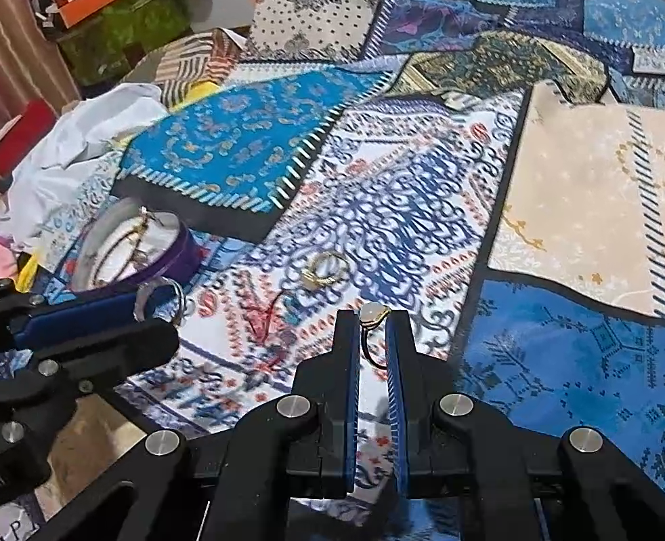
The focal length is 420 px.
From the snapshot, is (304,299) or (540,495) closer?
(540,495)

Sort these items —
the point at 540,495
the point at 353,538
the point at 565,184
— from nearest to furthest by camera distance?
the point at 540,495, the point at 353,538, the point at 565,184

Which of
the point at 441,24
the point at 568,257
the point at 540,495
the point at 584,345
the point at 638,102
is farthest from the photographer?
the point at 441,24

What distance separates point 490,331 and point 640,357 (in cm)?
7.3

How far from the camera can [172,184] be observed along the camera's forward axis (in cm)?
35.2

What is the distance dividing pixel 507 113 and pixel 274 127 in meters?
0.211

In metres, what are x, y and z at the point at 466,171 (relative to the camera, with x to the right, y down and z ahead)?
(0.079, -0.057, 0.233)

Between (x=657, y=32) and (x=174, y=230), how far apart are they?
2.261 feet

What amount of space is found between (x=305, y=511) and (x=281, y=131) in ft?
1.038

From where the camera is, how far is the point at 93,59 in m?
1.363

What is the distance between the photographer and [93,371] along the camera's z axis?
0.112m

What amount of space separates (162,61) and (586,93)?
44.42 inches

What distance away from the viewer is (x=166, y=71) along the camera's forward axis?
101.9 centimetres

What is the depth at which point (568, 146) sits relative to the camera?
9.92 inches

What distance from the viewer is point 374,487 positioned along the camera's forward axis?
129 millimetres

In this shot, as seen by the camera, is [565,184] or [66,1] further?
[66,1]

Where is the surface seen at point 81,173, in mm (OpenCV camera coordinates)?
(-492, -172, 693)

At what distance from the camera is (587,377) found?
0.477 ft

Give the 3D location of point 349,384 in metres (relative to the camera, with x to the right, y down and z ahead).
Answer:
(0.003, 0.025, 0.090)

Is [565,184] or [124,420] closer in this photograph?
[124,420]

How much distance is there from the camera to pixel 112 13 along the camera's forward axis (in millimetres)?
1189

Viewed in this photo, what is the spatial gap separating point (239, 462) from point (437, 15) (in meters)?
0.670

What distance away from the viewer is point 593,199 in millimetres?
223
